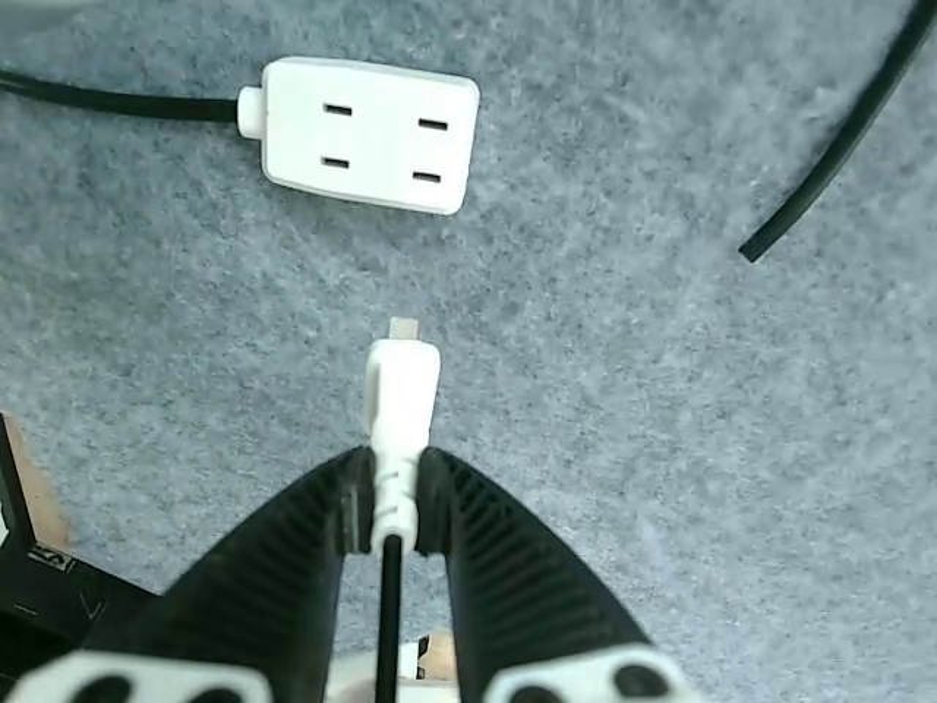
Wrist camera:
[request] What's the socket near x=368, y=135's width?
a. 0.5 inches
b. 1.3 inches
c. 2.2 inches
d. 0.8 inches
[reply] b
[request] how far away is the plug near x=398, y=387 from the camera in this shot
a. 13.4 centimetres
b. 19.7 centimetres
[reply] a
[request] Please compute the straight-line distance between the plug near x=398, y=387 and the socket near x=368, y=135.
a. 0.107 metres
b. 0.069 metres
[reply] b
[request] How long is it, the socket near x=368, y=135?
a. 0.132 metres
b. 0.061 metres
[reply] b
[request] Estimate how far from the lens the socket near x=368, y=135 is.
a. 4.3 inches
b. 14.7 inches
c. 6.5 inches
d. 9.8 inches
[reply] c
